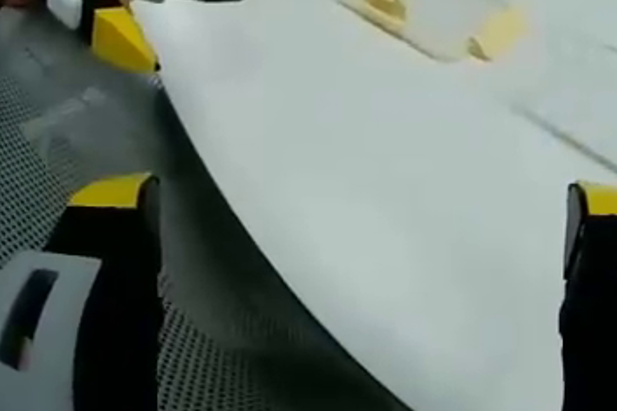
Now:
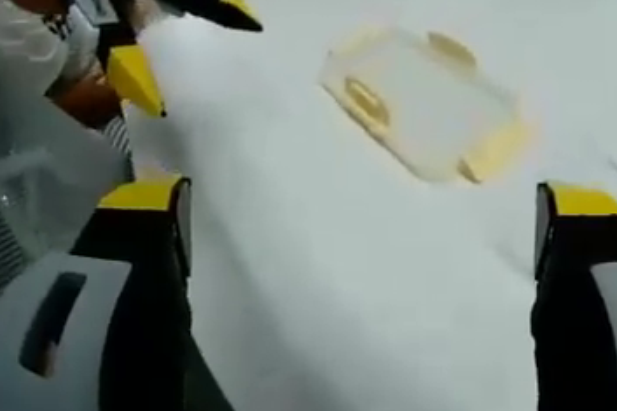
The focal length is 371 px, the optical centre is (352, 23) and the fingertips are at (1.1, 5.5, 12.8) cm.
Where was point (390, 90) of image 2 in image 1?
out of view
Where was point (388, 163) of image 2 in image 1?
[404, 51]
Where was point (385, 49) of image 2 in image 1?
out of view
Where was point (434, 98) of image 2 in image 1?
[440, 2]
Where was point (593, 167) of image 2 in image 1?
[591, 51]
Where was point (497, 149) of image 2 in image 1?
[501, 35]
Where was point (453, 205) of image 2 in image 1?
[467, 78]
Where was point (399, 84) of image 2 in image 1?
out of view
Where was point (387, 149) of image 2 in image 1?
[402, 40]
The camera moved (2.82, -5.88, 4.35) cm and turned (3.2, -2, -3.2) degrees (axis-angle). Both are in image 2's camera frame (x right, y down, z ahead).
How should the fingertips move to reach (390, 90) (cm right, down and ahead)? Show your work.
In image 1: out of view, so can't triangulate
Depth ≈ 32.8 cm
Right of the camera ≈ 3.5 cm
Down from the camera ≈ 6.0 cm
Offset = (right, down, depth) - fingertips = (3.5, 6.0, 32.8) - (1.1, 5.5, 12.8) = (2.4, 0.5, 20.0) cm
Between the fingers? no
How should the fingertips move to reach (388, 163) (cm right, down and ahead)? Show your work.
In image 1: (404, 51)
Lens distortion: too large to triangulate
Depth ≈ 26.0 cm
Right of the camera ≈ 2.7 cm
Down from the camera ≈ 10.4 cm
Offset = (right, down, depth) - fingertips = (2.7, 10.4, 26.0) - (1.1, 5.5, 12.8) = (1.6, 4.9, 13.2) cm
Between the fingers? no
